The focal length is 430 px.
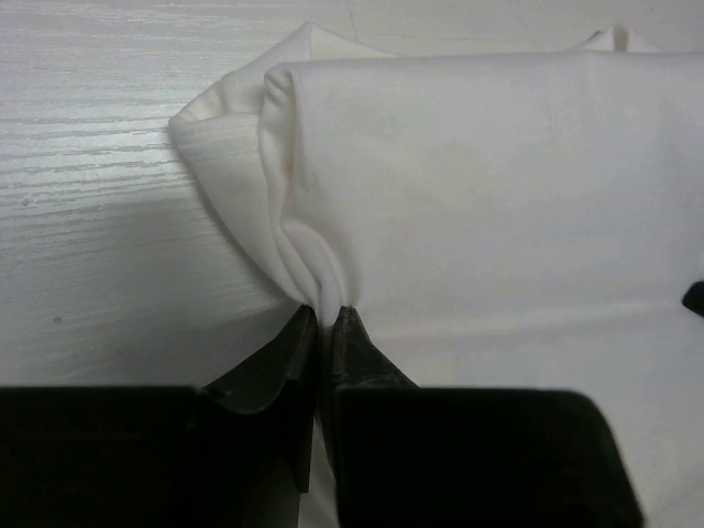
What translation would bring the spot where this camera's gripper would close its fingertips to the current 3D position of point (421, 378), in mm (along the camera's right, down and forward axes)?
(35, 25, 13)

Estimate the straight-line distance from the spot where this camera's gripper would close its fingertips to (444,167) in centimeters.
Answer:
6.6

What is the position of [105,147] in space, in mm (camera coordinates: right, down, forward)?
(-69, -35, 124)

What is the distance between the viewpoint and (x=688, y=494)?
22.4cm

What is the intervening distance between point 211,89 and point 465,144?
0.09 m

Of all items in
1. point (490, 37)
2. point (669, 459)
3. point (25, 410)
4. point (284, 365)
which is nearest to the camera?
point (25, 410)

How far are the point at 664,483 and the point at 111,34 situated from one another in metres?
0.30

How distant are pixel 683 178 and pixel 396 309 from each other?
15.3 cm

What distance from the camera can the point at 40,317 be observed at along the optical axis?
0.12m

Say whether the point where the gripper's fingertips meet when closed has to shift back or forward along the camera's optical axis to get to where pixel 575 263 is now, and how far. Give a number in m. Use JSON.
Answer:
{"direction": "forward", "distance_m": 0.029}

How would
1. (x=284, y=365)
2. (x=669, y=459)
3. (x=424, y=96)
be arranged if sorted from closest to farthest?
(x=284, y=365), (x=424, y=96), (x=669, y=459)

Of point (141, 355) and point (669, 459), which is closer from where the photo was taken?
point (141, 355)

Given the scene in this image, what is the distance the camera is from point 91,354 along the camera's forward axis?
12.9 cm

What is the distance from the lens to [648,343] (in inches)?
8.00

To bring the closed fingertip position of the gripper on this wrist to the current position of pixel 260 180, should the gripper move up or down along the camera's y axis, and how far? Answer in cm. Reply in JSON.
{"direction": "up", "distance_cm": 4.3}

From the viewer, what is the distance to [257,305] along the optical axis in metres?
0.15

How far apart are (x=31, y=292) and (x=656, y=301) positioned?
9.83 inches

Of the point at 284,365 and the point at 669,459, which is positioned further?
the point at 669,459

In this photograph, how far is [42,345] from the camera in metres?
0.12

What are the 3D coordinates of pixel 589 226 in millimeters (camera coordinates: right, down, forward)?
(103, -18, 179)

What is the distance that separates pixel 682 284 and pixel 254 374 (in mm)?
216

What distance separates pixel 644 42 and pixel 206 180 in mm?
214

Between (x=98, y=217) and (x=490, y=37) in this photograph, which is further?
(x=490, y=37)

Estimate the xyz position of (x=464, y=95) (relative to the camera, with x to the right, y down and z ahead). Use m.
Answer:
(0.043, -0.061, 0.151)

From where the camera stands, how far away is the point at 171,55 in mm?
128

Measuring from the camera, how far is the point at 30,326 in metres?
0.12

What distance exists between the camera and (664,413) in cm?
20.9
